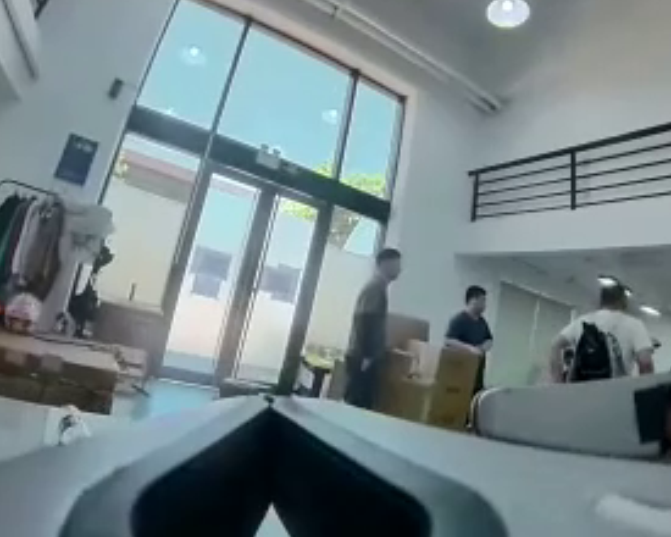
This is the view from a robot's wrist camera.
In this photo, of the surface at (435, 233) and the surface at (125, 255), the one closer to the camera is the surface at (125, 255).
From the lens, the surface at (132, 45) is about 2.82 metres away.
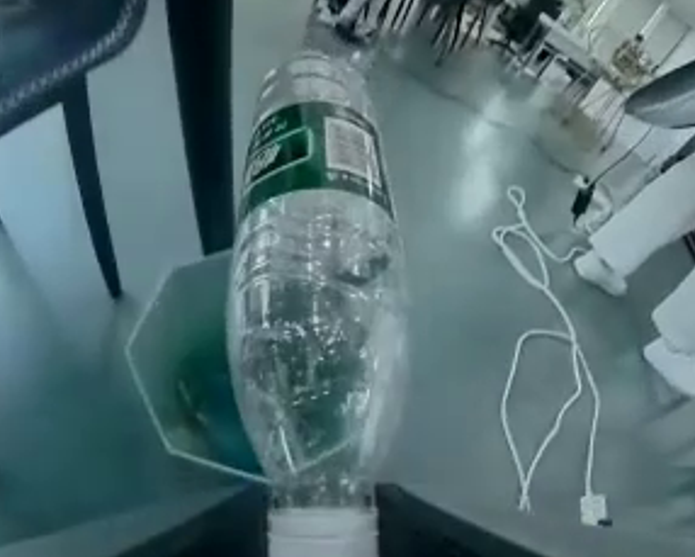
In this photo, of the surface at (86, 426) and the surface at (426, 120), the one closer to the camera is the surface at (86, 426).
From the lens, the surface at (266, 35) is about 1.40 metres away.
